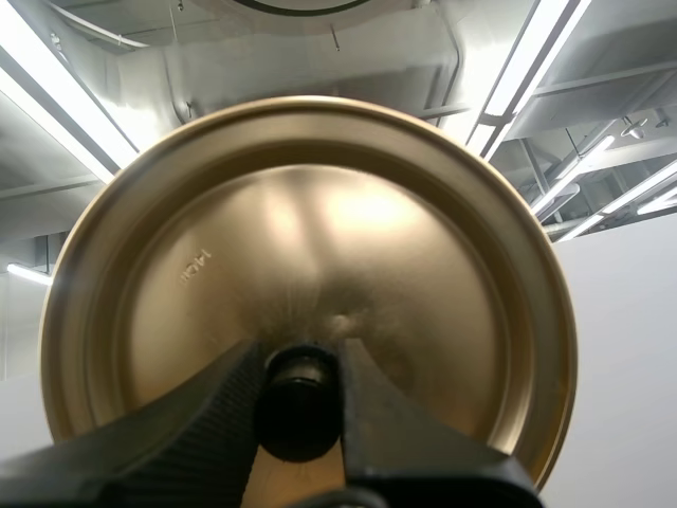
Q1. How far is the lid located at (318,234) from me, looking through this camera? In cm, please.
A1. approx. 15 centimeters

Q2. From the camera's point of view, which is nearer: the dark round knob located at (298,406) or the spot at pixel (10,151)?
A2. the dark round knob located at (298,406)

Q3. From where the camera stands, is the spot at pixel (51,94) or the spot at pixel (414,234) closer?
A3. the spot at pixel (414,234)

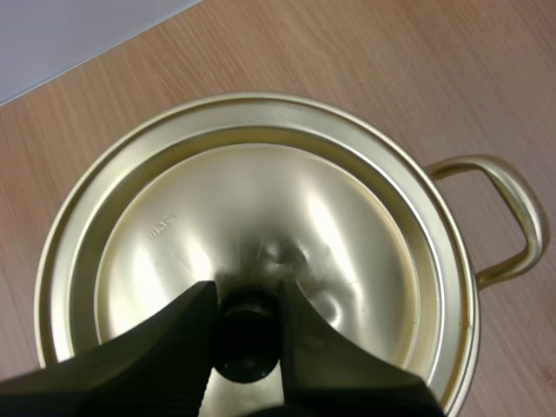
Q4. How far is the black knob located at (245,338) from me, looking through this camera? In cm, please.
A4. approx. 11 centimeters

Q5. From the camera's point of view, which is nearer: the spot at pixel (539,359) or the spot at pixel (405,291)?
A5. the spot at pixel (405,291)

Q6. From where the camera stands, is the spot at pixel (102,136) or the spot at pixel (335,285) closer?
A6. the spot at pixel (335,285)

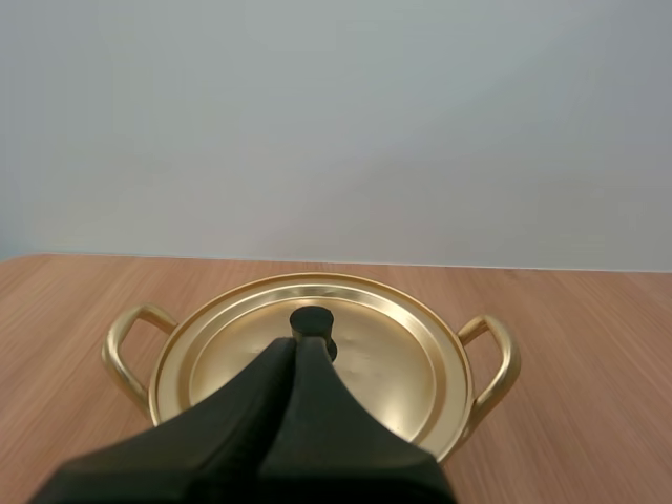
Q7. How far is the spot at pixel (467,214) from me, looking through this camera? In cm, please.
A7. approx. 43 centimeters

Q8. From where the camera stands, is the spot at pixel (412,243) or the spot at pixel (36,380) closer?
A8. the spot at pixel (36,380)

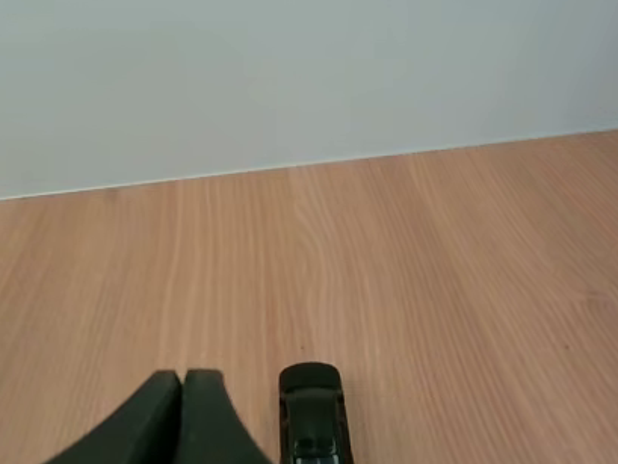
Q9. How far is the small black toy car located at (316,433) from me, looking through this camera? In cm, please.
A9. approx. 23 centimeters

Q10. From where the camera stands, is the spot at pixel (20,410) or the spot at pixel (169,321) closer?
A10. the spot at pixel (20,410)

